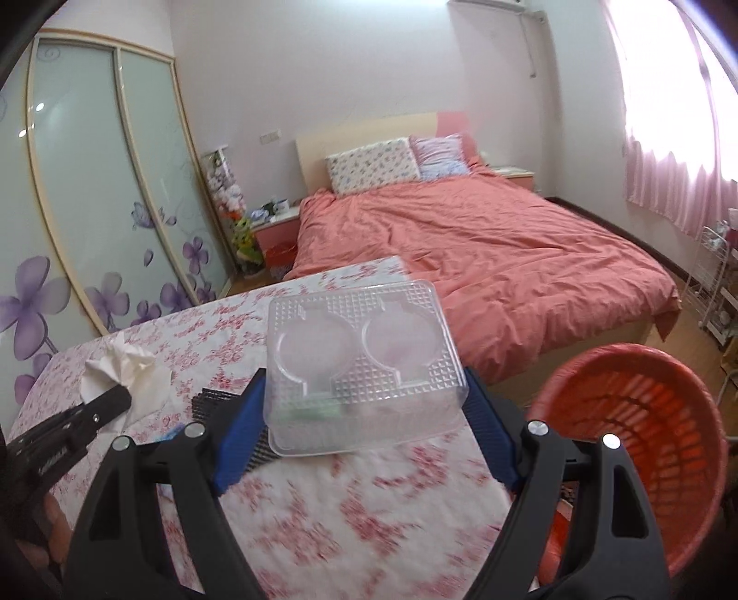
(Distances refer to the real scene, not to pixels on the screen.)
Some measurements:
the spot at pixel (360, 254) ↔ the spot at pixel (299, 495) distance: 1.0m.
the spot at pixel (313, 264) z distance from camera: 1.2m.
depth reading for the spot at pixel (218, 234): 2.3m.
